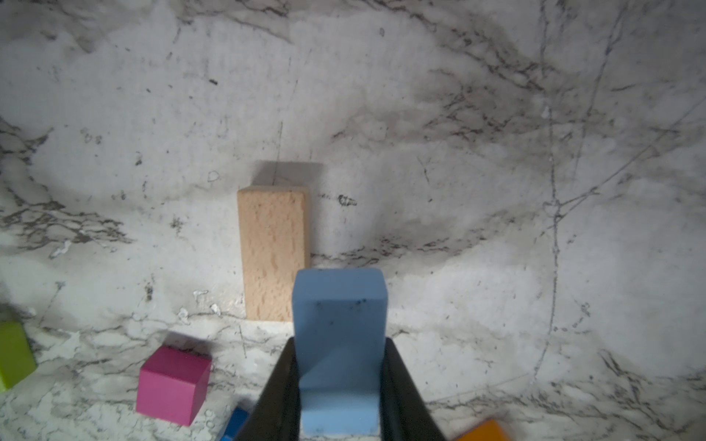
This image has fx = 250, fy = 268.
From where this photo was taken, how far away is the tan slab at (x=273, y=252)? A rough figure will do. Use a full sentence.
From where the picture was taken, the tan slab at (x=273, y=252) is about 11 centimeters away.
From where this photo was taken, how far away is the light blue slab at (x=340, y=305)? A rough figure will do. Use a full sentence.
From where the picture was taken, the light blue slab at (x=340, y=305) is about 7 centimeters away.
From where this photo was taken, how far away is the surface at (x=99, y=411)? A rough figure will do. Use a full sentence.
From where the picture was taken, the surface at (x=99, y=411) is about 15 centimeters away.
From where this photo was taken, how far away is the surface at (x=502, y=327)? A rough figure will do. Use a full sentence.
From where the picture was taken, the surface at (x=502, y=327) is about 13 centimeters away.
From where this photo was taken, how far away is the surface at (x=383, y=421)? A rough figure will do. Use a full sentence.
From where the picture was taken, the surface at (x=383, y=421) is about 8 centimeters away.
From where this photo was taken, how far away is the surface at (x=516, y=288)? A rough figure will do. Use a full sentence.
From where the picture was taken, the surface at (x=516, y=288) is about 13 centimeters away.
